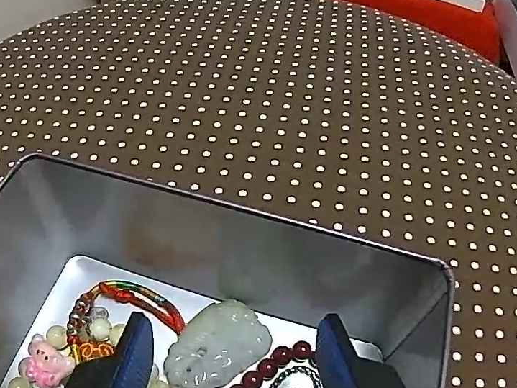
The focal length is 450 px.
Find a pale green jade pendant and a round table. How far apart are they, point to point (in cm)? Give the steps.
Pale green jade pendant: at (216, 349), depth ≈ 16.5 cm
Round table: at (306, 119), depth ≈ 25.4 cm
Gap across the image ≈ 11.8 cm
Depth gap = 25.4 − 16.5 = 8.9 cm
Total distance = √(gap across the image² + depth gap²) = √(11.8² + 8.9²) = 14.8 cm
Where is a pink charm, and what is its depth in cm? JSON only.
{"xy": [46, 360], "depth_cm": 15.0}
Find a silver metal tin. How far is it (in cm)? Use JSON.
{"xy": [218, 233], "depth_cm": 14.1}
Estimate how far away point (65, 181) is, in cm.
14.6
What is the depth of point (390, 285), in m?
0.133
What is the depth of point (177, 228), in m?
0.147
